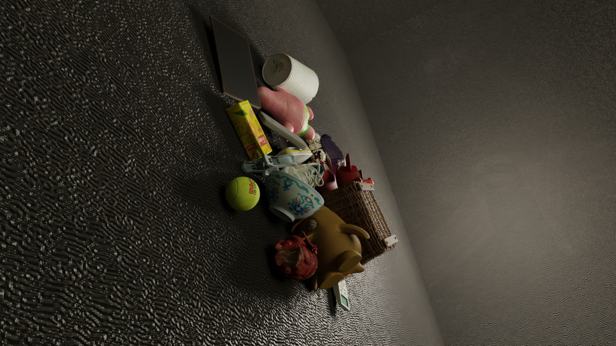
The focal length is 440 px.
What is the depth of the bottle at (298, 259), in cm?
93.6
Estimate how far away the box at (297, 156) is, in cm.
122.2
